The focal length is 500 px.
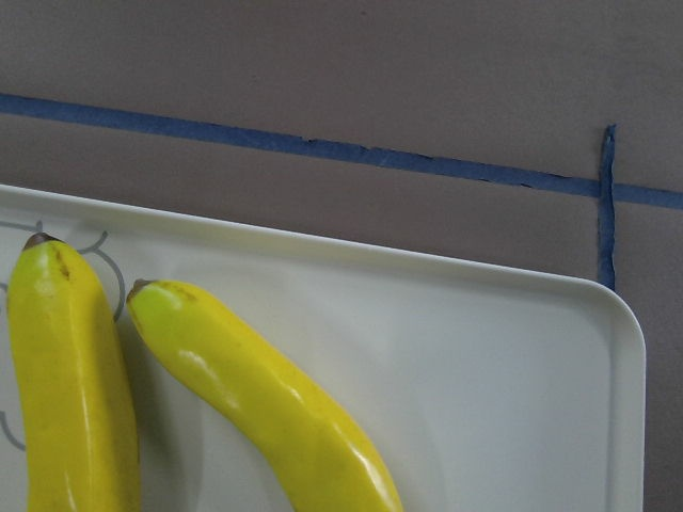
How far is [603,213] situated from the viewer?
10.56 inches

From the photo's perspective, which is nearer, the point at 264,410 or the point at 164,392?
the point at 264,410

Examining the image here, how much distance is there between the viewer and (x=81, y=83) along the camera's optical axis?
24.4 centimetres

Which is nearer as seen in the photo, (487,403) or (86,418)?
(86,418)

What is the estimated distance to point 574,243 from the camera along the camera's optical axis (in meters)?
0.263

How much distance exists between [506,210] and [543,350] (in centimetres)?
7.4

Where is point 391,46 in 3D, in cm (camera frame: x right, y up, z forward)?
(2.7, 11.5, 26.9)

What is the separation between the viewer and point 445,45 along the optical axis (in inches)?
10.78

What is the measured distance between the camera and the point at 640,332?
0.810 feet

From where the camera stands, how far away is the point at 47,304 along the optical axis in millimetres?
184

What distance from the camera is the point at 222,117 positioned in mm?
250

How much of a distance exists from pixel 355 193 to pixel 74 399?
15.2 cm

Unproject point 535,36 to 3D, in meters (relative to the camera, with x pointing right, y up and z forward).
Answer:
(0.110, 0.127, 0.282)

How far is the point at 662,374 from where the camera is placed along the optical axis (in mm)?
256

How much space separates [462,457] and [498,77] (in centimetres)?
20.1

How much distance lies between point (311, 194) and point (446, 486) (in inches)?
6.05

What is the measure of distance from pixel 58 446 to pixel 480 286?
194 mm

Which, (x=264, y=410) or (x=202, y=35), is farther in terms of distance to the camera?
(x=202, y=35)

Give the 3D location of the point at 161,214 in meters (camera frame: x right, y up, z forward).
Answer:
(-0.083, 0.020, 0.229)

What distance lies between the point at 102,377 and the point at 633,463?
244 mm

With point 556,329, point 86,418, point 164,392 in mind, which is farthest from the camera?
point 556,329

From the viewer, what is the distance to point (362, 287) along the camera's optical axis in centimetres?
24.2

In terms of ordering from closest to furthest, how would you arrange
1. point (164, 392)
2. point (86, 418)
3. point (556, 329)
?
point (86, 418) < point (164, 392) < point (556, 329)
